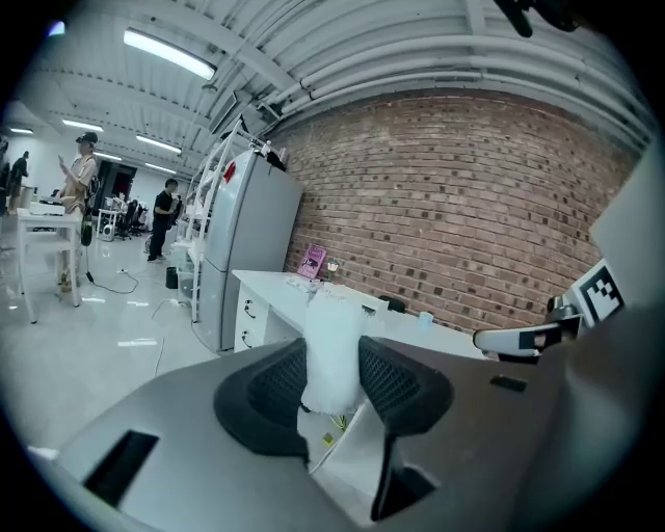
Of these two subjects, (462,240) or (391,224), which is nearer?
(462,240)

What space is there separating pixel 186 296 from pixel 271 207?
4.115 ft

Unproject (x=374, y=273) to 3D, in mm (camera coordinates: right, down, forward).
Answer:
(271, 62, 973)

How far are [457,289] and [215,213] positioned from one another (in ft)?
5.628

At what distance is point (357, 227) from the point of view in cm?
106.5

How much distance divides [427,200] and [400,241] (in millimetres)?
307

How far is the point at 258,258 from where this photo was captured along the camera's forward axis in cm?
111.6

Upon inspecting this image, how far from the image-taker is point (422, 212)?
32.90 inches

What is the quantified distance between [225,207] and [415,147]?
4.522ft

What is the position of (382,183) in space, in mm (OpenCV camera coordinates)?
(351, -557, 984)

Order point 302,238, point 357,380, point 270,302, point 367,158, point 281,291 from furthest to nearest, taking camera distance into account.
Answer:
point 302,238 > point 367,158 > point 281,291 > point 270,302 > point 357,380

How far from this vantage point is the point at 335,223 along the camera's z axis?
46.13 inches

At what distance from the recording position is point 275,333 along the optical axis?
717mm

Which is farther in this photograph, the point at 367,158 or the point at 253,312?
the point at 367,158

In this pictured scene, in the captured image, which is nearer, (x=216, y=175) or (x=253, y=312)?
(x=253, y=312)

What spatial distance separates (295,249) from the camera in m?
1.377

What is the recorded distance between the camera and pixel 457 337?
1.898 feet

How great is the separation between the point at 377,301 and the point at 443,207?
679 mm

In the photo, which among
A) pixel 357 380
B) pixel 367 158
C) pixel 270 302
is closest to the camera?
pixel 357 380

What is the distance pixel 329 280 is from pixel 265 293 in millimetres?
568

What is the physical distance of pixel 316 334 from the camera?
88 millimetres

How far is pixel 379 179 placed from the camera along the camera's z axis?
996mm

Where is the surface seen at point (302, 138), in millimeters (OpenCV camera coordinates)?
(-335, -1455, 1518)
